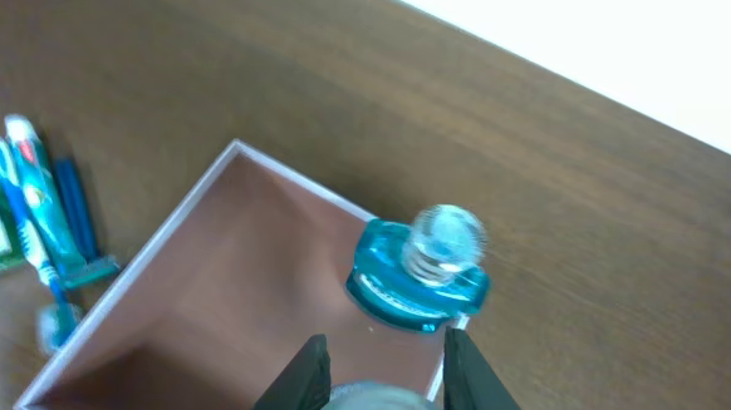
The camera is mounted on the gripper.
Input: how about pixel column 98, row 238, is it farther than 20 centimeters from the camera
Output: Yes
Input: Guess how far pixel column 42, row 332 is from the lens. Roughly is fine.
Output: 30 centimeters
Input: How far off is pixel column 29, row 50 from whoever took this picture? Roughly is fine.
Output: 40 centimeters
